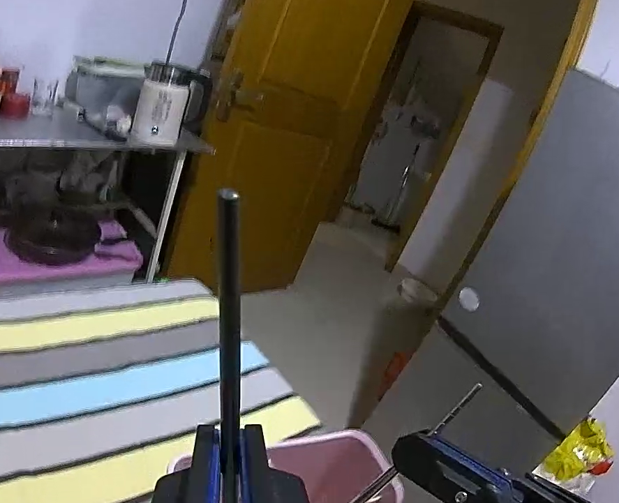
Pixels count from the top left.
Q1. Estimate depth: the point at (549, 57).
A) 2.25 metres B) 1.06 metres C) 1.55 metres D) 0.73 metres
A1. A)

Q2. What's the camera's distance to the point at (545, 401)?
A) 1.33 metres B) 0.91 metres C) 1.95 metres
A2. B)

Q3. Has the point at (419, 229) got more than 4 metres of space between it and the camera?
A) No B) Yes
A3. A)

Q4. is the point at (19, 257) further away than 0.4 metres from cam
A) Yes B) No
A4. A)

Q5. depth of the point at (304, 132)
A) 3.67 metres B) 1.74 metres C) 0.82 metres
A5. B)

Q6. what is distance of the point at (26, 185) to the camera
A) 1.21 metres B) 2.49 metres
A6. A)

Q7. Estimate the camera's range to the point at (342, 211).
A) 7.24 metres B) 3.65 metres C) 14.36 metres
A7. B)

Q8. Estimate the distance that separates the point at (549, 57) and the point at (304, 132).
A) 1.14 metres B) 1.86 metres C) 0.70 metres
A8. B)

